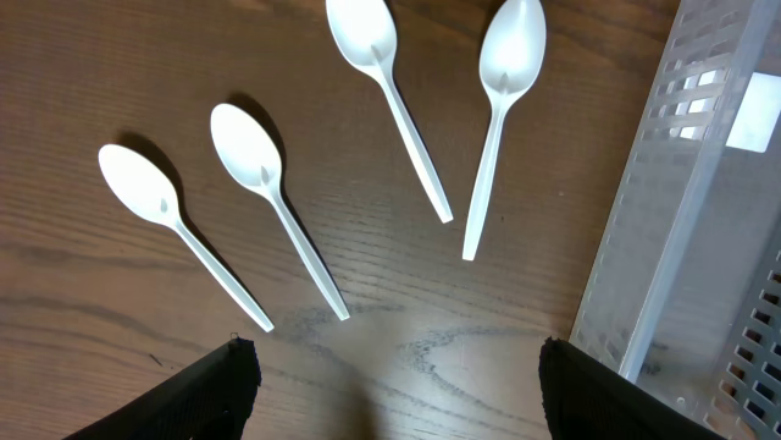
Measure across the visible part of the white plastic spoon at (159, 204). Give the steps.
Physical size ≈ 14.4 cm
Edge pixels: (102, 147), (254, 299)
Size in pixels = √((254 - 102)² + (299 - 147)²) = 215 px
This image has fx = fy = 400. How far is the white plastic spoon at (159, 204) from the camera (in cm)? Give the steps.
Distance = focal length · physical size / size in pixels = 400 · 14.4 / 215 = 26.8 cm
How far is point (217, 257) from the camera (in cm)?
28.8
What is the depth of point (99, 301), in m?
0.302
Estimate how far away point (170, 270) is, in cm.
29.3
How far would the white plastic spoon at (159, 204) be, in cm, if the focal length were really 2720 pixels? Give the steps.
Distance = focal length · physical size / size in pixels = 2720 · 14.4 / 215 = 182.2 cm
